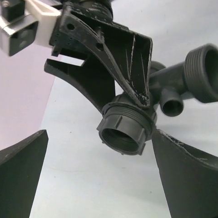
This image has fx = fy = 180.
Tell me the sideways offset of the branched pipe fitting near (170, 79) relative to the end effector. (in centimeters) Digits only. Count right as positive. 7.3
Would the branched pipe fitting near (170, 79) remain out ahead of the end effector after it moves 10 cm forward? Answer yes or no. No.
